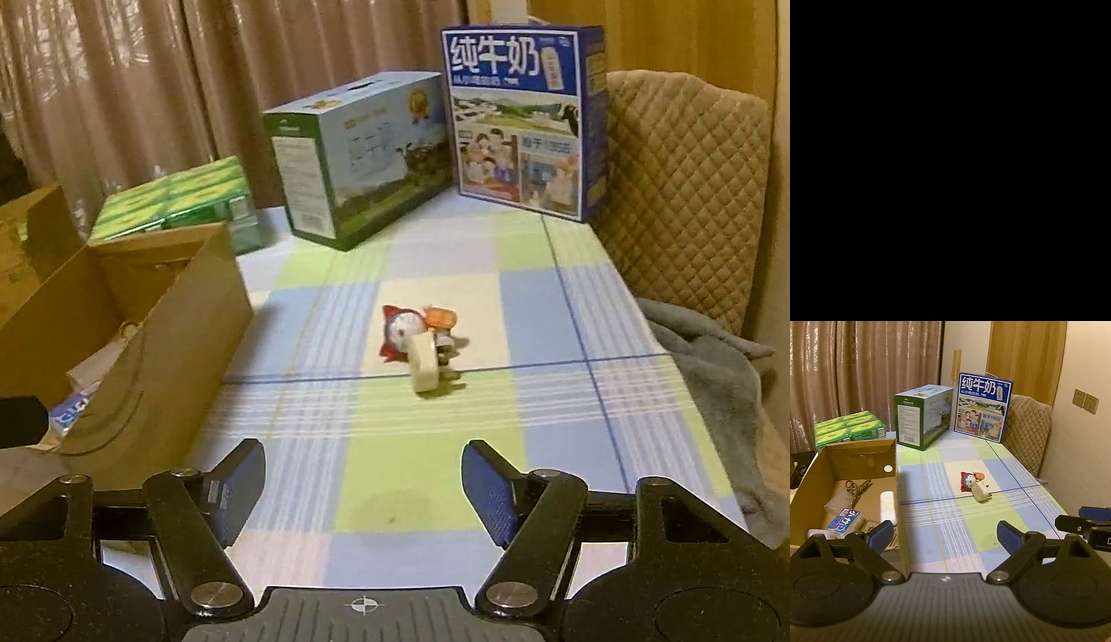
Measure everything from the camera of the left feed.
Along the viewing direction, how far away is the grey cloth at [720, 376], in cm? roughly 68.8 cm
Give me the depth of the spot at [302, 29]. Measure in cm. roughly 140.1 cm
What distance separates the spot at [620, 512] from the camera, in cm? roughly 7.8 cm
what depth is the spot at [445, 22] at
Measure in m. roughly 1.371 m
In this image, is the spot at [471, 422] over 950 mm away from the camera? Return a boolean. false
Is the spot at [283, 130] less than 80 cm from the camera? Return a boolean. true
